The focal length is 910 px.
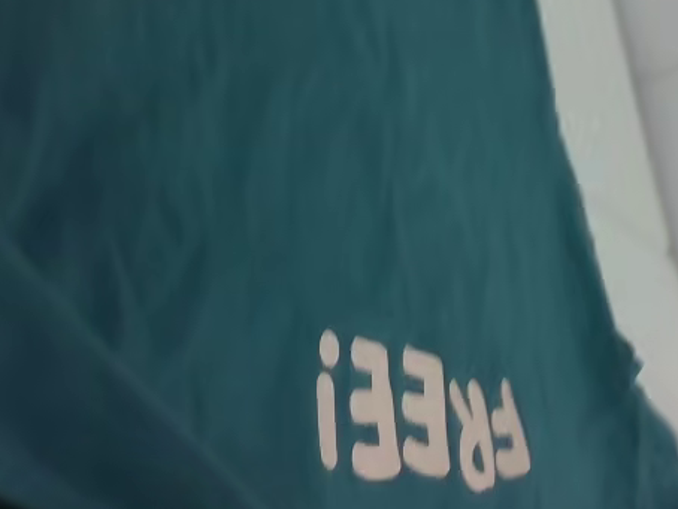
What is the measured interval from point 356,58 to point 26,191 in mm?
224

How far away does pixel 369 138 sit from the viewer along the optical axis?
1.389ft

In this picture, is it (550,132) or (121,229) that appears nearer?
(121,229)

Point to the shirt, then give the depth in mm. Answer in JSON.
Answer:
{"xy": [262, 170], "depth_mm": 344}

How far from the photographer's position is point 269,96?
1.196 feet

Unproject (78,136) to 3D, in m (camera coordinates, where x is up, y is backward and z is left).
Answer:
(0.035, -0.270, 0.077)

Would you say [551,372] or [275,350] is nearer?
[275,350]

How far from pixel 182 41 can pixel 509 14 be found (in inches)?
14.74

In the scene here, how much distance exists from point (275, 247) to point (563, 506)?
0.239m

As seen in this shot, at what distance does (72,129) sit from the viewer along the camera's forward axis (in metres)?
0.268

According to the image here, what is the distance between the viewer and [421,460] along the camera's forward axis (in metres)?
0.379

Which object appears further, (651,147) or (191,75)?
(651,147)

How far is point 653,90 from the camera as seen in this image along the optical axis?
0.919m

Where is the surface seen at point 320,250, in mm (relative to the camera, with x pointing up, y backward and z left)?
(2, -360, 7)

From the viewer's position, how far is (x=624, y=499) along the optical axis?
1.747ft

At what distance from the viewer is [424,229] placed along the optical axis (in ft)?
1.448

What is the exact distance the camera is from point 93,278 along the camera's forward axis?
0.843 ft

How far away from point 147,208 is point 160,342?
0.141 ft
